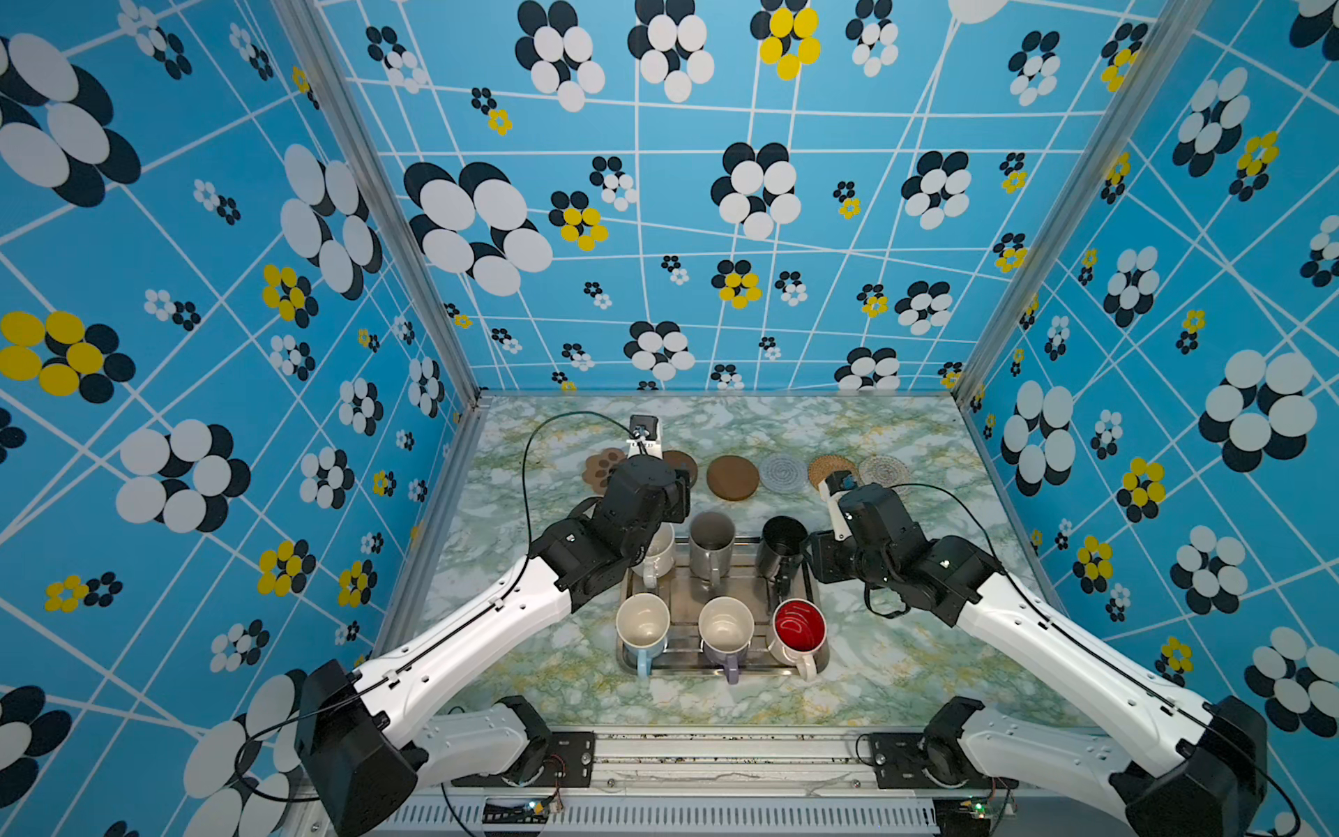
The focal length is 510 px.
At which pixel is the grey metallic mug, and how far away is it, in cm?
(710, 534), 88.8 cm
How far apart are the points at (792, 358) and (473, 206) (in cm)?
73.0
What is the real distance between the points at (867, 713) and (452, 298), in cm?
108.5
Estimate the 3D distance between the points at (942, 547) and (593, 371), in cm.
88.1
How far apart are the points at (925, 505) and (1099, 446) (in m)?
0.30
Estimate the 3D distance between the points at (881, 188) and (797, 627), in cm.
77.4
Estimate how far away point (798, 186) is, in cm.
90.3
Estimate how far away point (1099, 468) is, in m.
0.87
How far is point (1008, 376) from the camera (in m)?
1.09
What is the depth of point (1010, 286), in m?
1.03
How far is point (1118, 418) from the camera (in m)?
0.82
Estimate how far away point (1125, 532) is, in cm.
81.4
